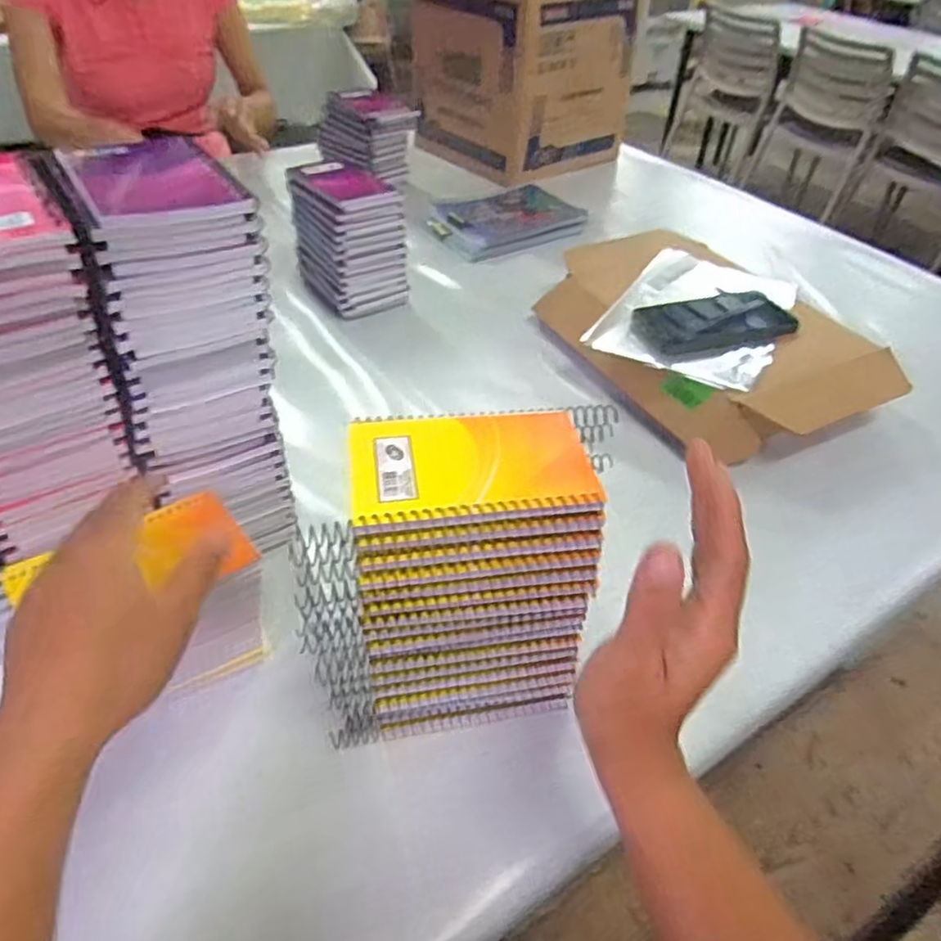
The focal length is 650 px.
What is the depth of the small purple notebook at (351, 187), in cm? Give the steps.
Opposite edges: (287, 177), (401, 202)
Real size ≈ 14.0 cm
Size in the image = √((401 − 287)² + (202 − 177)²) = 117 px
Distance = focal length × real size ÷ size in the image = 650 × 14.0 ÷ 117 = 77.8 cm
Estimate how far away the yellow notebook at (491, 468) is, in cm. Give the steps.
Opposite edges: (348, 474), (589, 458)
Real size ≈ 13.1 cm
Size in the image = √((589 − 348)² + (474 − 458)²) = 242 px
Distance = focal length × real size ÷ size in the image = 650 × 13.1 ÷ 242 = 35.2 cm
